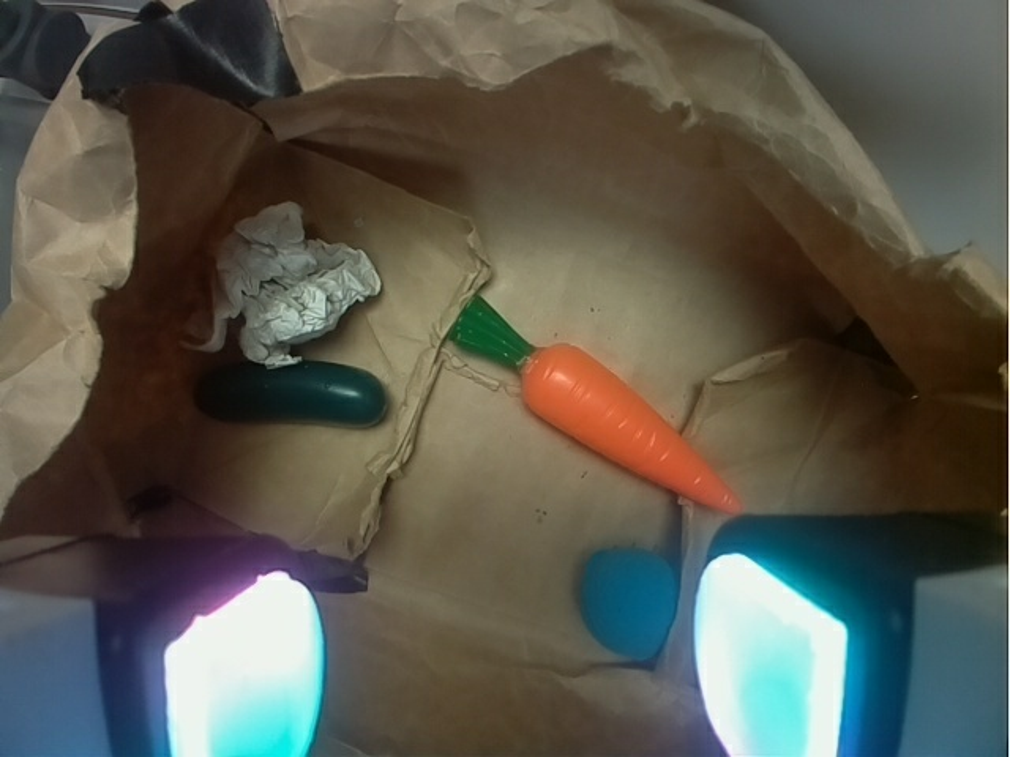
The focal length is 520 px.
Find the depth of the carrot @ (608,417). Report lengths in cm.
18.2
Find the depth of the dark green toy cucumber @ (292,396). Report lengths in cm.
18.4
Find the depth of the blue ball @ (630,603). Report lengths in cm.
18.2
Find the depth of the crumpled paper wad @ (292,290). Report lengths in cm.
18.0
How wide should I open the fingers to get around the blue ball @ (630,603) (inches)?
1.4
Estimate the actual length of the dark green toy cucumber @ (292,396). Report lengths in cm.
6.9
